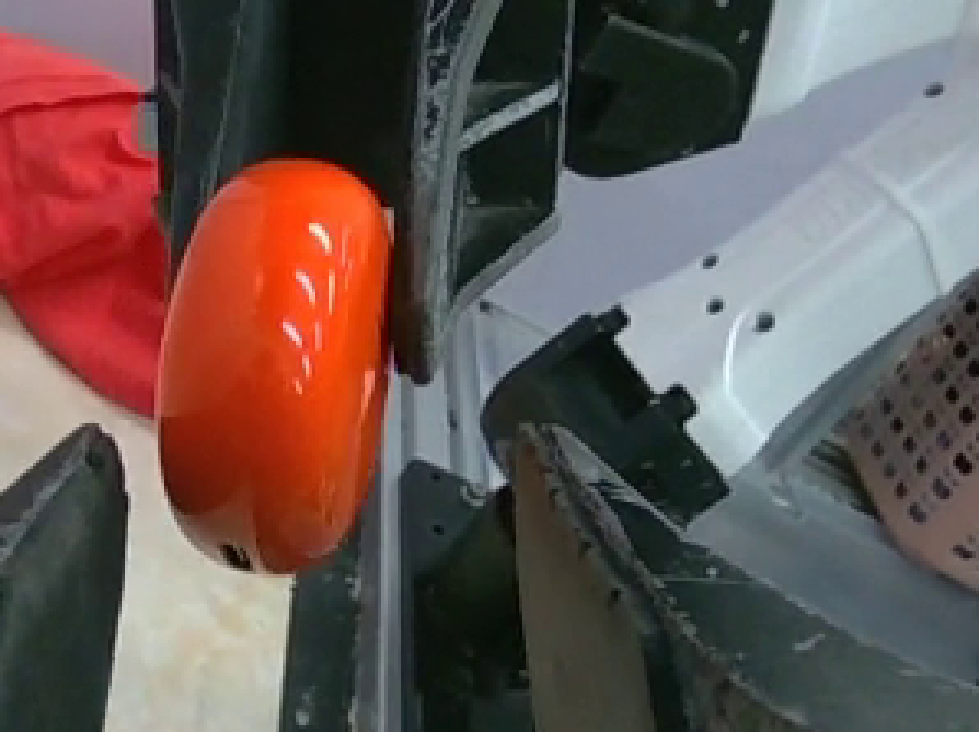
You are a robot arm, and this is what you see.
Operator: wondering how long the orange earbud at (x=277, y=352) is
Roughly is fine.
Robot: about 5 cm
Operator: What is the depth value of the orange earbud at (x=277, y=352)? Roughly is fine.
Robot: about 13 cm
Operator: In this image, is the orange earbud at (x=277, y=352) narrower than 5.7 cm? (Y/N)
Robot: Y
